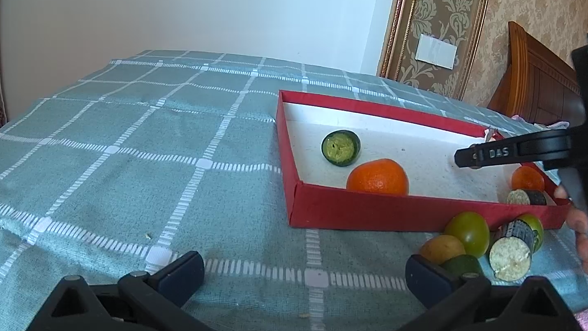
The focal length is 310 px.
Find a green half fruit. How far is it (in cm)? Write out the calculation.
Location: (340, 148)
Edges: (321, 148), (360, 148)
Size in the image = 360 − 321 = 39 px
Real size ≈ 3.4 cm
Distance = focal length × real size ÷ size in the image = 310 × 3.4 ÷ 39 = 27.0 cm
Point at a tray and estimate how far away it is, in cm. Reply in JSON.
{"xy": [395, 210], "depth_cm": 19.5}
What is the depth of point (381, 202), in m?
0.189
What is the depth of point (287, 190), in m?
0.203
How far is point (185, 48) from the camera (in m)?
0.765
